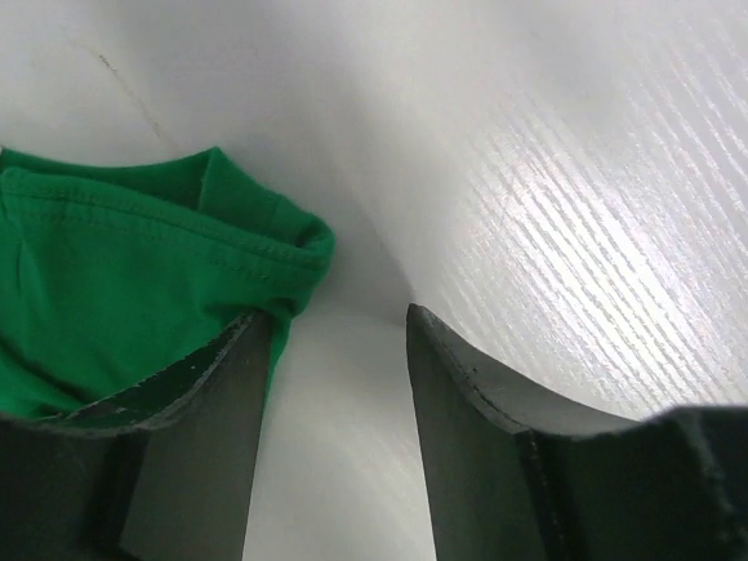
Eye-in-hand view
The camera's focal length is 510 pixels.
**Question:** Suppose the photo fades out column by column, beginning on the left. Is the green t-shirt located at 75,279 gone before the middle of the picture?
1) no 2) yes
**Answer:** 2

**Question:** Pushing the green t-shirt located at 75,279 from its left side in the image, would it travel toward the middle or the edge of the photo?
1) the edge 2) the middle
**Answer:** 2

